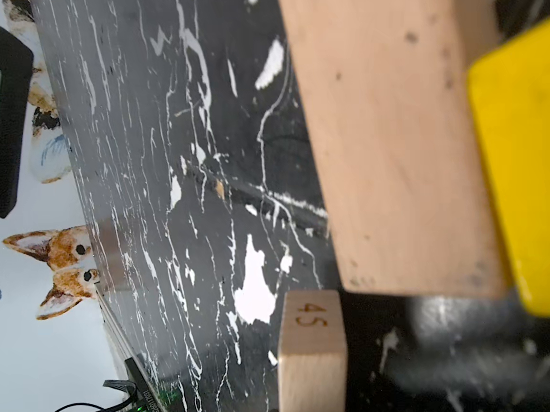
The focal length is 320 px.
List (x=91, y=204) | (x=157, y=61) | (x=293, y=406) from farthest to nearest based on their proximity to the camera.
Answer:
(x=91, y=204), (x=157, y=61), (x=293, y=406)

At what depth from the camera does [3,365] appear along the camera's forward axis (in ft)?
1.916

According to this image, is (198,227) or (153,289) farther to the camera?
(153,289)

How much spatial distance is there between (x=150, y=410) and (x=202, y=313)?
0.941 feet

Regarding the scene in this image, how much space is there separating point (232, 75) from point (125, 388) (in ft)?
1.449

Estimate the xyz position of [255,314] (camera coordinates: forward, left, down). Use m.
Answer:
(0.126, 0.007, 0.041)

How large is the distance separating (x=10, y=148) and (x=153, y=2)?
0.088 metres

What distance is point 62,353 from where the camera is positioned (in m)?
0.625

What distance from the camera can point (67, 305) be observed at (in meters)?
0.611

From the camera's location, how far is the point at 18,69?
0.159 m

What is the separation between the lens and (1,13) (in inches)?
19.28

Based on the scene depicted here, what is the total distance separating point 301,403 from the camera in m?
0.062

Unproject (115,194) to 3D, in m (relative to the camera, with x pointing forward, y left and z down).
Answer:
(0.287, 0.129, -0.007)

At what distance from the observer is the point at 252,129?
0.102 m

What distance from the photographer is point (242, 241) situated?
12.2cm

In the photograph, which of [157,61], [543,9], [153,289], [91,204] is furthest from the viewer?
[91,204]

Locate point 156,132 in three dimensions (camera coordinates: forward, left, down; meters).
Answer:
(0.174, 0.057, -0.033)

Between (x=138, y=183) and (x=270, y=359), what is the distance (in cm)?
14.7

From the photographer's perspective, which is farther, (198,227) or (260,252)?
(198,227)

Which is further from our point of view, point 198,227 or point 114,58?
point 114,58

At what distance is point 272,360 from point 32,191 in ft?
1.883

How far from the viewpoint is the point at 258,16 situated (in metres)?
0.091

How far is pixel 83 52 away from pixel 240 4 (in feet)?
0.719
